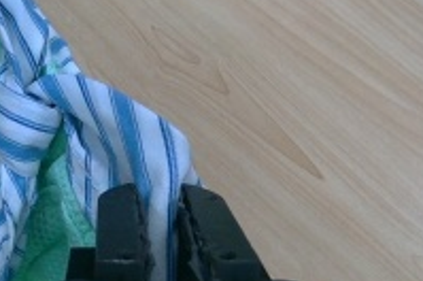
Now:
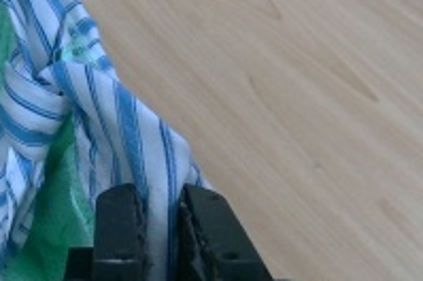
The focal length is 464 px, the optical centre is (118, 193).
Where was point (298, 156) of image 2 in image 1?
hidden
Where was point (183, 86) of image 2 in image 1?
hidden
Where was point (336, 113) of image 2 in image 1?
[278, 196]
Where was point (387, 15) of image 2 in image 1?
[341, 80]
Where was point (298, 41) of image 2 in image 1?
[245, 118]
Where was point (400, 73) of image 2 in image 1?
[349, 145]
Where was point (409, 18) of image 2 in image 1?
[364, 80]
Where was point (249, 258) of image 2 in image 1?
on the gripper
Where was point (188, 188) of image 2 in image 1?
on the gripper
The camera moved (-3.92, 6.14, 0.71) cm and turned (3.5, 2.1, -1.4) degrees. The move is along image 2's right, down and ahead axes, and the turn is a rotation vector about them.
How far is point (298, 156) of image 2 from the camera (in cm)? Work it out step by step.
Match in image 1: hidden, so can't triangulate
Depth by eye ~ 23.0 cm
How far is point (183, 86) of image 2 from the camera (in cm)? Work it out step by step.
Match in image 1: hidden, so can't triangulate
Depth by eye ~ 23.6 cm
